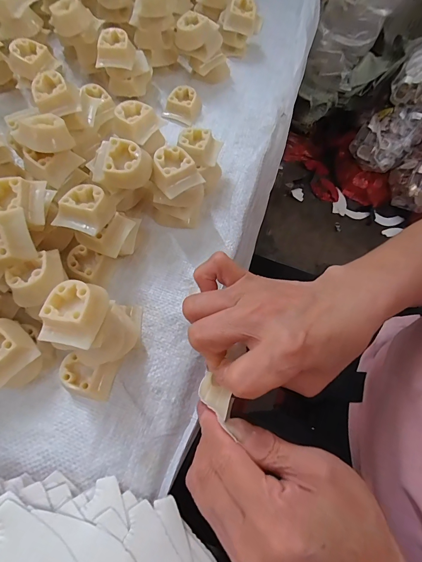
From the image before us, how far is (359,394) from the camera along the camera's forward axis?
0.32 metres

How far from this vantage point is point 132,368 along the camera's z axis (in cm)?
25.8

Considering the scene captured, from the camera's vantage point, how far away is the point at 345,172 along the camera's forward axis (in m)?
1.20

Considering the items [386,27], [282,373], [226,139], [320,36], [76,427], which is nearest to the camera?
[282,373]

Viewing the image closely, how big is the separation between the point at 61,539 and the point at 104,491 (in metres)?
0.03

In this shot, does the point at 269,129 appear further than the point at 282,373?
Yes

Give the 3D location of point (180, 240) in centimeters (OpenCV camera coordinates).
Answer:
(-3.0, -4.0, 30.4)

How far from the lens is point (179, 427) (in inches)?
9.76

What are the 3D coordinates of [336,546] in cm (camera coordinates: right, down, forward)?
(5.7, 12.2, 14.1)

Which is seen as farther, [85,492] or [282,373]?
[85,492]

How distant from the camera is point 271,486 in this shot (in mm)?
150

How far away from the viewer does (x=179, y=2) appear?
368mm

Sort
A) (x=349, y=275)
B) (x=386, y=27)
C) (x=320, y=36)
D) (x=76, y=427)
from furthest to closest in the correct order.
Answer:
(x=386, y=27) → (x=320, y=36) → (x=76, y=427) → (x=349, y=275)

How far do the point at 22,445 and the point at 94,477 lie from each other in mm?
62

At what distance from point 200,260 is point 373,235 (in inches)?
41.84

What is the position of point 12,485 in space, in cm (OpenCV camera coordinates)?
(-13.8, 14.2, 21.4)

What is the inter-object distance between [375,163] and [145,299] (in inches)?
43.54

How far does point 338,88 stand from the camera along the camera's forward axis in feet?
3.26

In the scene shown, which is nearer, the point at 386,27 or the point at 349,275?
the point at 349,275

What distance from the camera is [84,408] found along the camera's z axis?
0.25 meters

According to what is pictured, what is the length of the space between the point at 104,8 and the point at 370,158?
0.98 metres

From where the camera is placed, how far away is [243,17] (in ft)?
1.23

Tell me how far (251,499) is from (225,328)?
0.272 feet
